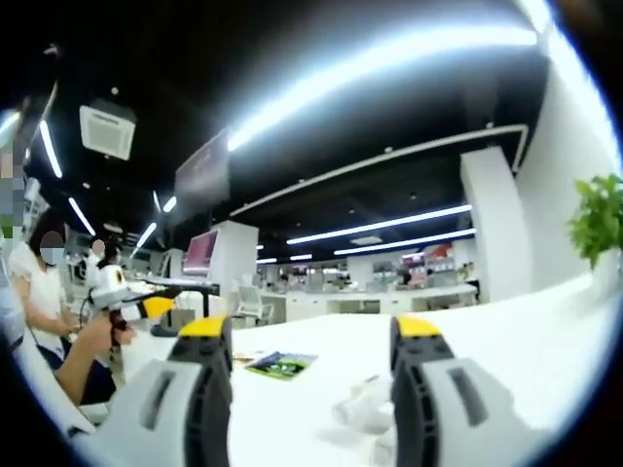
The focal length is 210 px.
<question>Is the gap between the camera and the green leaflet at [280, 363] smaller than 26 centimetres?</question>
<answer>No.</answer>
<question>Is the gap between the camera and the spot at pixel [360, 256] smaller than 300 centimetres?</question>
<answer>No.</answer>
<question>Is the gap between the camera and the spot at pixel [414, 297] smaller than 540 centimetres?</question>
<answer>Yes.</answer>
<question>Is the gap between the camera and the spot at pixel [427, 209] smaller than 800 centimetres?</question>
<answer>Yes.</answer>
